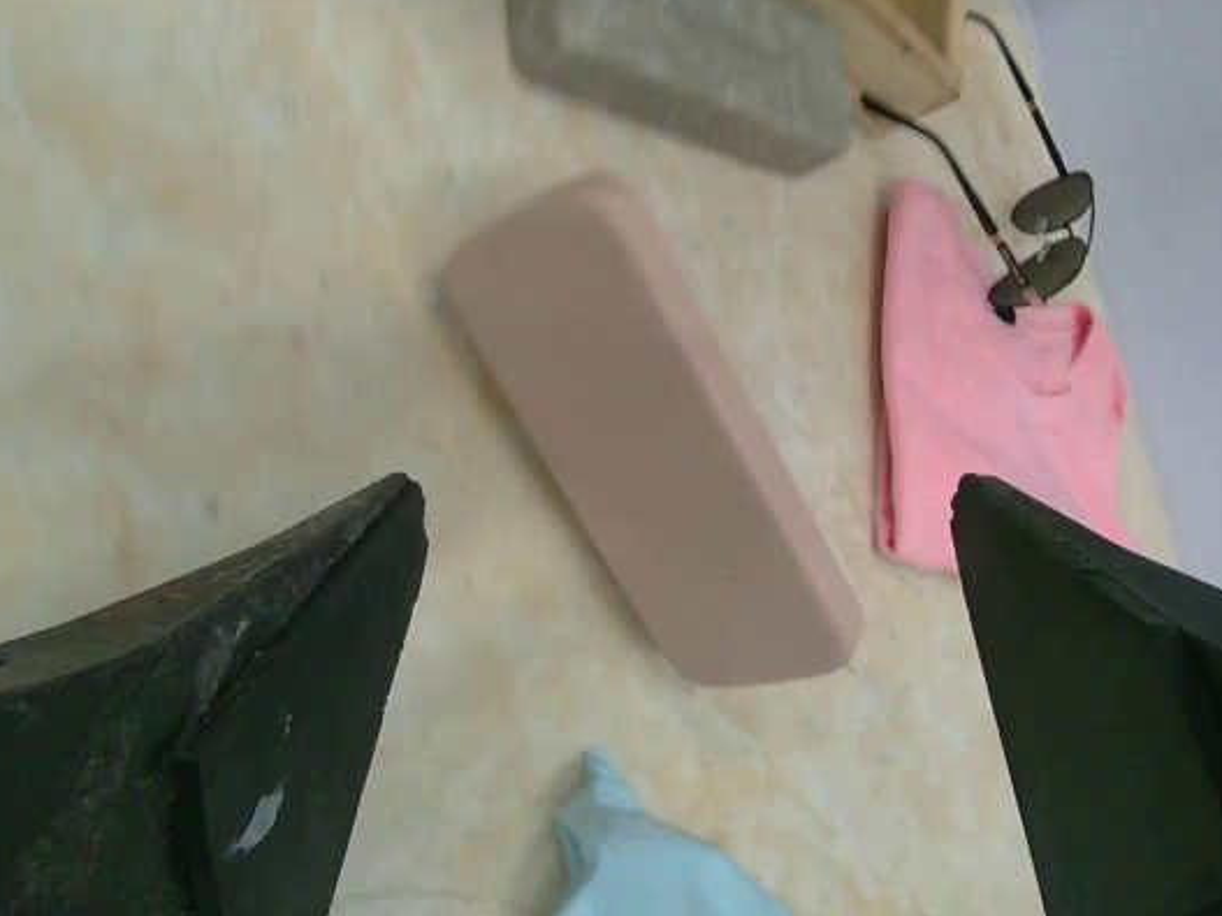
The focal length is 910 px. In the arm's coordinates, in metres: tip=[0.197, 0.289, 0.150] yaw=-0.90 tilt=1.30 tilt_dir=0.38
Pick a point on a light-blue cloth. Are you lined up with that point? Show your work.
Light-blue cloth: pixel (634, 870)
Spot straight below the gripper: (313, 554)
Error right in the image ≈ 0.106 m
Error up in the image ≈ -0.090 m
Image right, in the arm's axes = (cos(yaw), sin(yaw)) = (cos(-0.90), sin(-0.90)) = (0.622, -0.783)
Image up, in the arm's axes = (-sin(yaw), cos(yaw)) = (0.783, 0.622)
Move = error right × image right + error up × image up = 0.106 × (0.622, -0.783) + (-0.090) × (0.783, 0.622) = (-0.005, -0.139) m
Target = tip + move = (0.197, 0.289) + (-0.005, -0.139) = (0.192, 0.150) m
Length of the move = √((-0.005)² + (-0.139)²) = 0.139 m
Lined up (within 0.02 m)? 0.139 ≥ 0.02, so no
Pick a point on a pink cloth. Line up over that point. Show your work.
Pink cloth: pixel (1021, 406)
Spot straight below the gripper: (313, 554)
Error right in the image ≈ 0.362 m
Error up in the image ≈ 0.105 m
Image right, in the arm's axes = (cos(yaw), sin(yaw)) = (cos(-0.90), sin(-0.90)) = (0.622, -0.783)
Image up, in the arm's axes = (-sin(yaw), cos(yaw)) = (0.783, 0.622)
Move = error right × image right + error up × image up = 0.362 × (0.622, -0.783) + 0.105 × (0.783, 0.622) = (0.307, -0.218) m
Target = tip + move = (0.197, 0.289) + (0.307, -0.218) = (0.504, 0.071) m
Length of the move = √(0.307² + (-0.218)²) = 0.377 m
Lined up before moving (within 0.02 m)? 0.377 ≥ 0.02, so no
